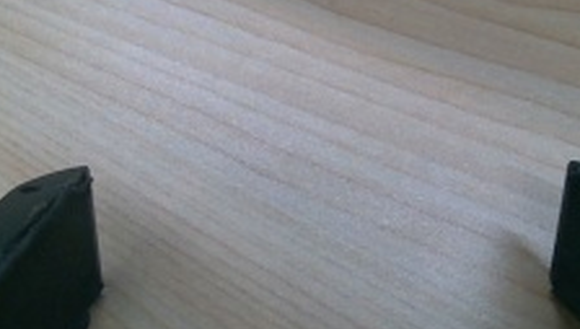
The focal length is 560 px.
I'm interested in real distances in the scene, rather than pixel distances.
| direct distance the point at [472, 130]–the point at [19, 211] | 8.8 centimeters |
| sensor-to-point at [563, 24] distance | 13.3 centimeters |
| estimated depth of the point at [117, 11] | 13.2 centimeters |
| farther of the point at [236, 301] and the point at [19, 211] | The point at [236, 301] |
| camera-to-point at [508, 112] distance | 12.1 centimeters |
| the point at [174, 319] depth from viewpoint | 10.0 centimeters |
